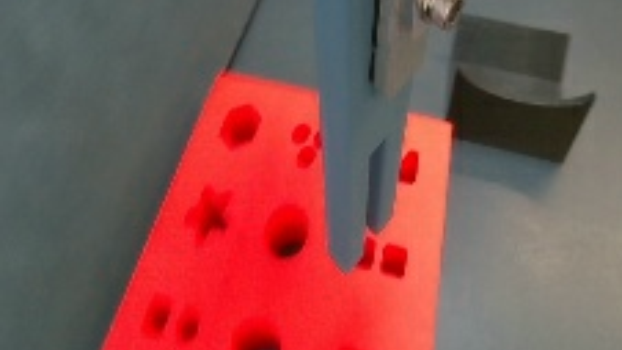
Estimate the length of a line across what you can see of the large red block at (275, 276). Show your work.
Real size ≈ 22.5 cm
Opposite edges: (146, 246), (433, 313)
Apparent size = √((433 − 146)² + (313 − 246)²) = 295 px
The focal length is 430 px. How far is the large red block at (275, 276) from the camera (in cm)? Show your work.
Depth = focal length × real size / apparent size = 430 × 22.5 / 295 = 32.8 cm
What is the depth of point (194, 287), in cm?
32.4
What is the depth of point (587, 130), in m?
0.44
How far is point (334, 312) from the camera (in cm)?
31.3
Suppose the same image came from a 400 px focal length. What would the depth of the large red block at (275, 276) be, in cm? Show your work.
Depth = focal length × real size / apparent size = 400 × 22.5 / 295 = 30.5 cm
